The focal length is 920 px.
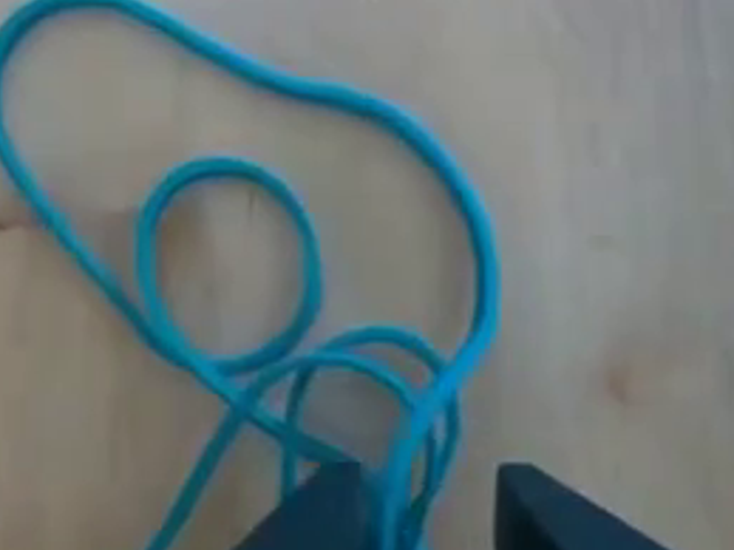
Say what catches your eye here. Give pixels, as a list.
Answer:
- teal-blue rubber band (225, 219)

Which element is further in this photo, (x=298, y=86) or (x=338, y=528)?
(x=298, y=86)

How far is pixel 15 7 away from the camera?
0.139 meters

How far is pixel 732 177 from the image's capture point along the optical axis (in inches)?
5.16

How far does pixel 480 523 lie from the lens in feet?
0.398

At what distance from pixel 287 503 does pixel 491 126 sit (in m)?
0.066

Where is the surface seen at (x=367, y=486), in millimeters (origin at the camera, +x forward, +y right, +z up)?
(123, 0, -29)

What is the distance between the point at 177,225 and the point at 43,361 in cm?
2.7

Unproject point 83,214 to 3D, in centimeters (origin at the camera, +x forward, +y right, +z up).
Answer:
(13.2, -4.0, 0.8)

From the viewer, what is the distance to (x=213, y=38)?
13.7 cm

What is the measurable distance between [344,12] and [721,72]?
0.179ft

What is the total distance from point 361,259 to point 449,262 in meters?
0.012

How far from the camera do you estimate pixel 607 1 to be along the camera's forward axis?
0.449ft

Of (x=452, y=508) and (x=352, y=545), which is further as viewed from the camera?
(x=452, y=508)

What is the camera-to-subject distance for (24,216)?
0.432ft

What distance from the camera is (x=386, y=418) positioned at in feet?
0.410

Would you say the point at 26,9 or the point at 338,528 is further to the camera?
the point at 26,9

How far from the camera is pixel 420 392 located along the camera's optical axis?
0.412 feet
